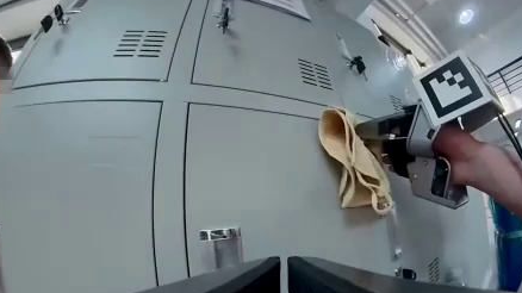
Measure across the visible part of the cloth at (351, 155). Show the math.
Physical span ≈ 15.7 cm
Edges: (335, 107), (369, 207)
Span in the image = √((369 − 335)² + (207 − 107)²) = 106 px
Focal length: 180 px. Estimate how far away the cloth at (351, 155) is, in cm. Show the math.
Depth = focal length × physical span / span in the image = 180 × 15.7 / 106 = 26.7 cm
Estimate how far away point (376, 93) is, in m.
0.386
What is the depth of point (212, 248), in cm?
16.4
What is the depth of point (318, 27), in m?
0.371
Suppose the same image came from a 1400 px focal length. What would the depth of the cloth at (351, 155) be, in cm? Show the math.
Depth = focal length × physical span / span in the image = 1400 × 15.7 / 106 = 207.4 cm
